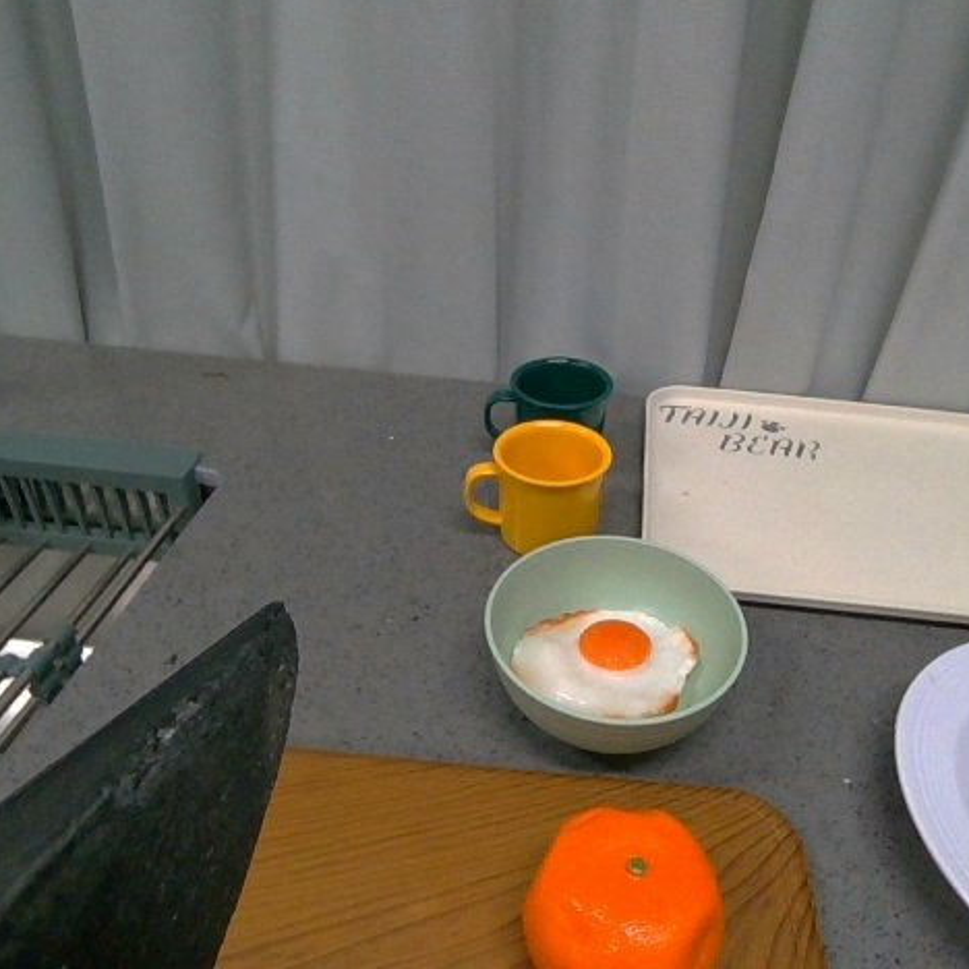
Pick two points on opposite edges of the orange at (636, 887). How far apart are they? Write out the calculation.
Real size ≈ 6.9 cm
Edge pixels: (531, 887), (719, 887)
Apparent size = 719 - 531 = 188 px
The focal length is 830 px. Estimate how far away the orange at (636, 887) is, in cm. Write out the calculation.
Distance from the camera = focal length * real size / apparent size = 830 * 6.9 / 188 = 30.5 cm
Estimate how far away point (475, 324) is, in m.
0.737
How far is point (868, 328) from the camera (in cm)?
71.1
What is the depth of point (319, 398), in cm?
72.7
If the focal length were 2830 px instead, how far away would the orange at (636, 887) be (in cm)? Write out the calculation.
Distance from the camera = focal length * real size / apparent size = 2830 * 6.9 / 188 = 103.9 cm
